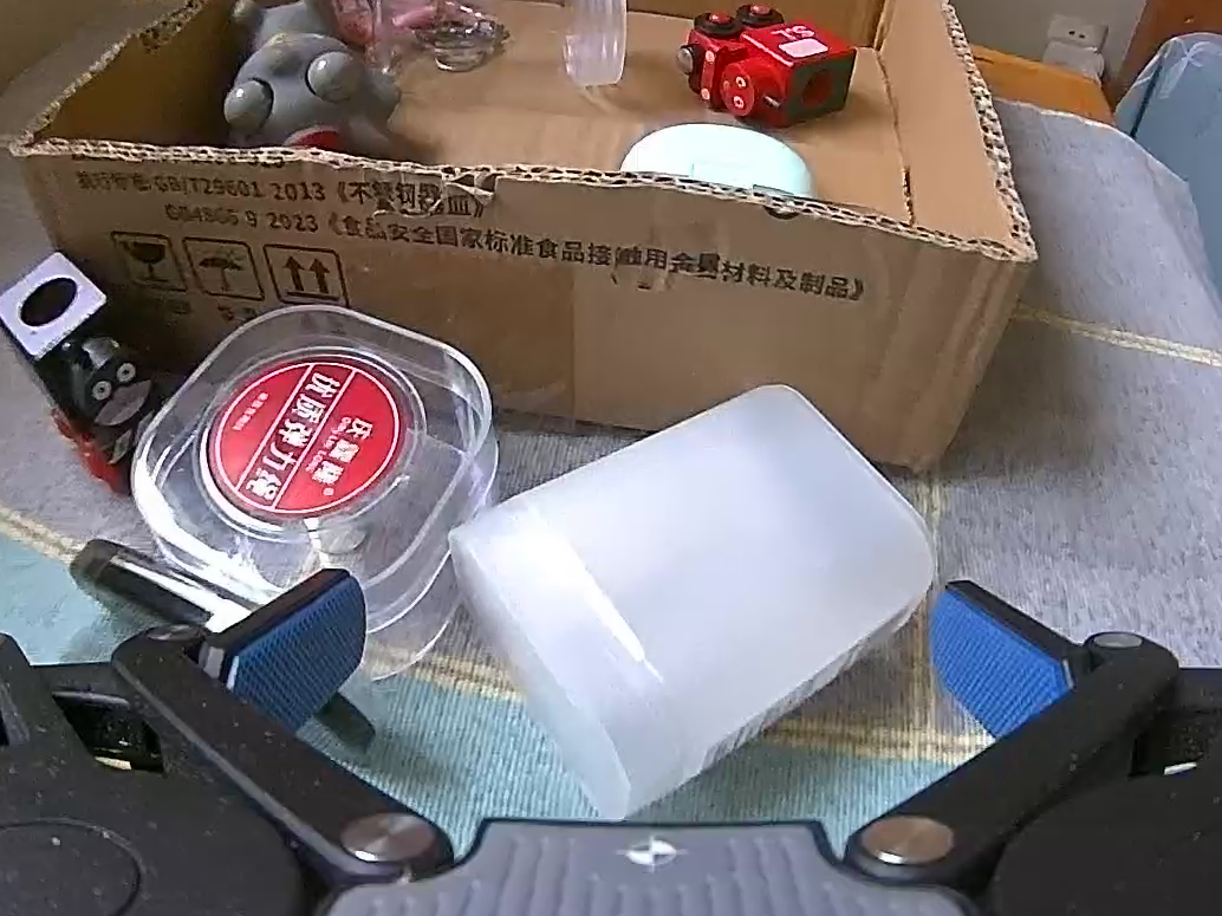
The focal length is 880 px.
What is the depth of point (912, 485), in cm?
23.1
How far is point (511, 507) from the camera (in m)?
0.171
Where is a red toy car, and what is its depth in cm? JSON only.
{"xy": [771, 70], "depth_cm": 30.4}
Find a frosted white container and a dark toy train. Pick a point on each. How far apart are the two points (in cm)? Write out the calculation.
Frosted white container: at (693, 586), depth ≈ 15.9 cm
Dark toy train: at (73, 362), depth ≈ 18.1 cm
Difference in the image plane ≈ 15.4 cm
Depth difference = 18.1 - 15.9 = 2.2 cm
Total distance = sqrt(difference in the image plane^2 + depth difference^2) = sqrt(15.4^2 + 2.2^2) = 15.6 cm
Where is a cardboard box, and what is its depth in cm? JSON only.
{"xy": [681, 291], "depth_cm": 19.1}
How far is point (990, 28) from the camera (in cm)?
111.4
